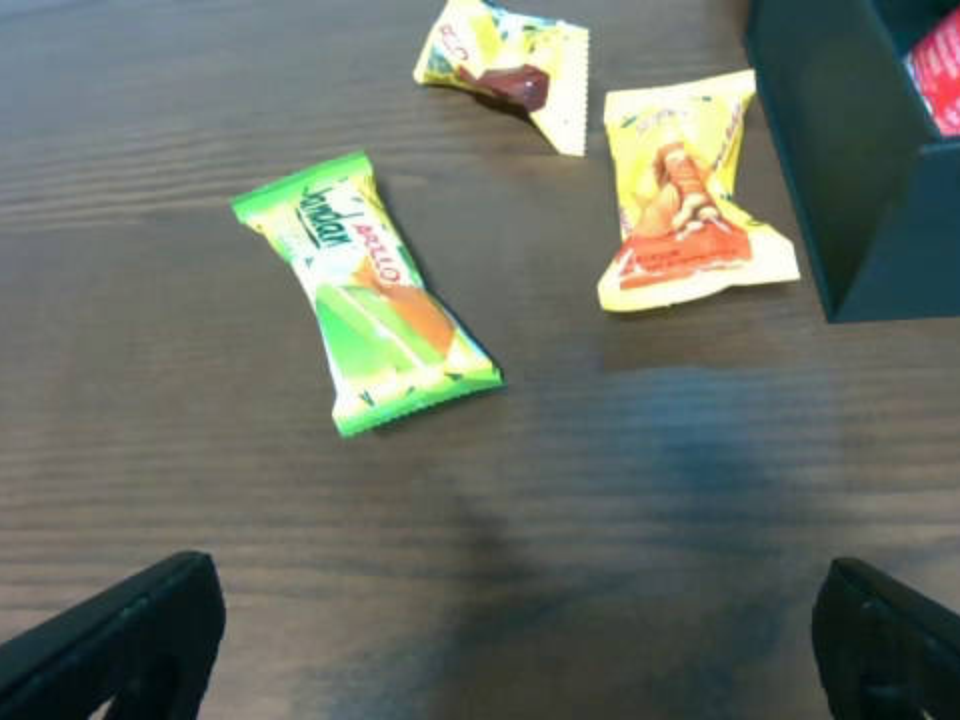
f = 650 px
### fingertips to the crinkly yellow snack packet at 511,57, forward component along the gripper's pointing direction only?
around 24.9 cm

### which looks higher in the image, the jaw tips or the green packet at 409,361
the green packet at 409,361

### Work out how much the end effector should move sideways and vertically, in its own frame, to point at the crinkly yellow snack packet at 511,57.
left by 0.1 cm / up by 6.7 cm

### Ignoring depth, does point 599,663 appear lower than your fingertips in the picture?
yes

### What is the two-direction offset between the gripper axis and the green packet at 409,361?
left by 3.3 cm / down by 2.1 cm

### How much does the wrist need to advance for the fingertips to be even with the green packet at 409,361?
around 12.0 cm

